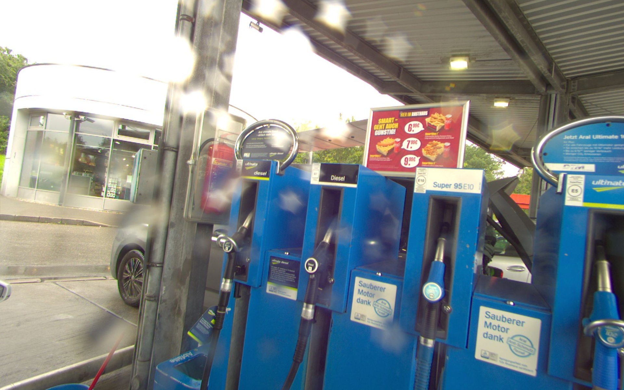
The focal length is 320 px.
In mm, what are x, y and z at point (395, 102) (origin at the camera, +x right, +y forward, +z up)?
(363, 1429, 436)

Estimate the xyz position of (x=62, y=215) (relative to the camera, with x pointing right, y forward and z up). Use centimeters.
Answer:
(-766, 979, -35)

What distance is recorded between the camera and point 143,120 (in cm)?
1303

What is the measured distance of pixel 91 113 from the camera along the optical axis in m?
12.6

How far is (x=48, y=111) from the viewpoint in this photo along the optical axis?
523 inches

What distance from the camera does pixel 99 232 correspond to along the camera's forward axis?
8.90 m

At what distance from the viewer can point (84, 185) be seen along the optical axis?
13.4 meters

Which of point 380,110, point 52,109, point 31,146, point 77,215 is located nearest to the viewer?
point 380,110

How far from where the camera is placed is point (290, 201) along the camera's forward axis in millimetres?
1412

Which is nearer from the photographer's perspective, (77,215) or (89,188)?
(77,215)

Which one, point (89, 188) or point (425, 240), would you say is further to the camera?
point (89, 188)

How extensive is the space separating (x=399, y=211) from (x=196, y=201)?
112cm

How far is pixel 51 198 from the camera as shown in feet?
42.9

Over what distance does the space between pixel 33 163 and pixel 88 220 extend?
7.48 m

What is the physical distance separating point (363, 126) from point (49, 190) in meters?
16.2

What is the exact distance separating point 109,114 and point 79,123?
1.58 m

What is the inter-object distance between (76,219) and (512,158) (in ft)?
61.1

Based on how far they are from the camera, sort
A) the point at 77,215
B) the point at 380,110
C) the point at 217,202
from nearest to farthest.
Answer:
the point at 380,110
the point at 217,202
the point at 77,215

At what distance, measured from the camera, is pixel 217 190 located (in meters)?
1.85

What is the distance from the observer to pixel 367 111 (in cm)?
131

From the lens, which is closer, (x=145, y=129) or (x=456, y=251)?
(x=456, y=251)

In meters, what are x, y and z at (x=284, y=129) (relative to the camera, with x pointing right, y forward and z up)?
(-0.12, 1.31, 0.29)

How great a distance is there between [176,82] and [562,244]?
2178mm
